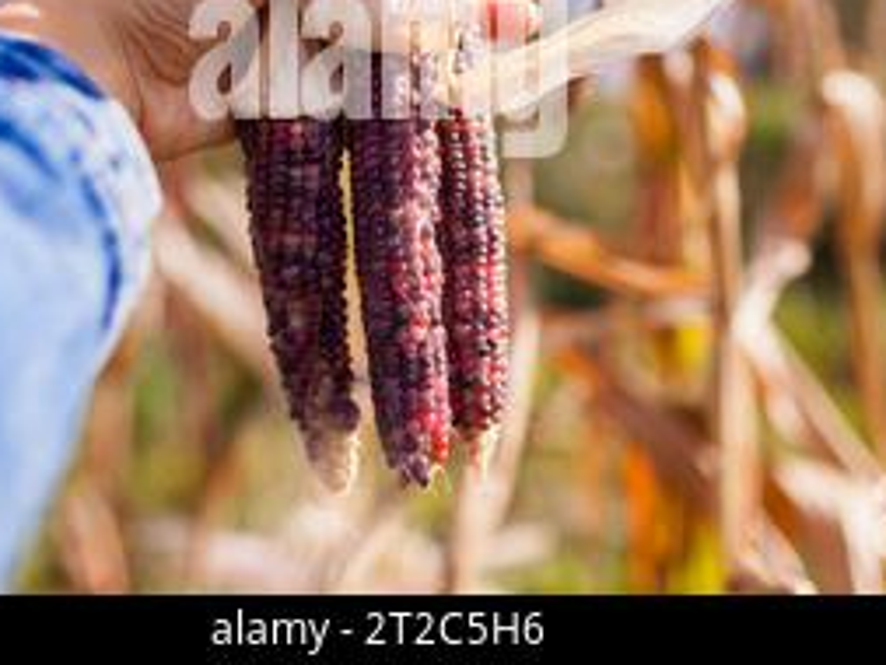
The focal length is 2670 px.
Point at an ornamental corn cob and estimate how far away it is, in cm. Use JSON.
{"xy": [474, 274], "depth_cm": 65.7}
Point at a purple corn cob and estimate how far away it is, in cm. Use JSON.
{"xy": [400, 267], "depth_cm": 64.0}
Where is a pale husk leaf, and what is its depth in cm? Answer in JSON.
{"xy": [621, 29], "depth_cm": 71.0}
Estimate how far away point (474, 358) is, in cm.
65.0
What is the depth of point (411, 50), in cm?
66.8
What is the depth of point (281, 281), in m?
0.65
